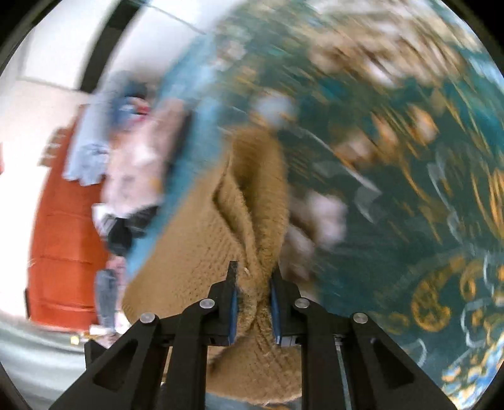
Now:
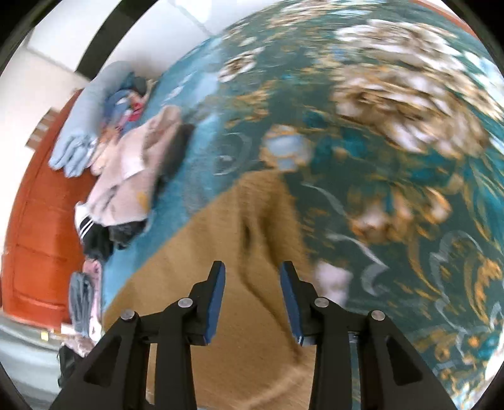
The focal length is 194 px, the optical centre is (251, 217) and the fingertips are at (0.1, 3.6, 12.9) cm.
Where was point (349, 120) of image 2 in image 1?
[329, 74]
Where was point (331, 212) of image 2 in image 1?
[321, 153]
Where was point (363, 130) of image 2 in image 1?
[343, 79]
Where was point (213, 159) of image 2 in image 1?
[213, 135]
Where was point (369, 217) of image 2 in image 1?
[357, 150]
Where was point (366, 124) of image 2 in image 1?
[344, 74]
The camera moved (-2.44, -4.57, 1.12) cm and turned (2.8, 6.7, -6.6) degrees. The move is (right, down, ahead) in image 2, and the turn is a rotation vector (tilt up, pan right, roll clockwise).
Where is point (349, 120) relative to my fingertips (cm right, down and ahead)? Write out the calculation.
In image 1: (329, 74)
Lens distortion: too large to triangulate
Estimated depth ≈ 19.7 cm
Right of the camera ≈ 12.2 cm
Down from the camera ≈ -12.0 cm
From the fingertips = (right, down, depth) - fingertips = (12.2, -12.0, 19.7) - (0.1, 3.6, 12.9) = (12.1, -15.6, 6.8) cm
Is that point where the fingertips would close? no
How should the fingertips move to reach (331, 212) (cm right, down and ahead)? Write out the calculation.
In image 1: (321, 153)
Lens distortion: too large to triangulate
Estimated depth ≈ 18.3 cm
Right of the camera ≈ 8.1 cm
Down from the camera ≈ -0.4 cm
From the fingertips = (right, down, depth) - fingertips = (8.1, -0.4, 18.3) - (0.1, 3.6, 12.9) = (8.0, -4.0, 5.4) cm
Is that point where the fingertips would close? no
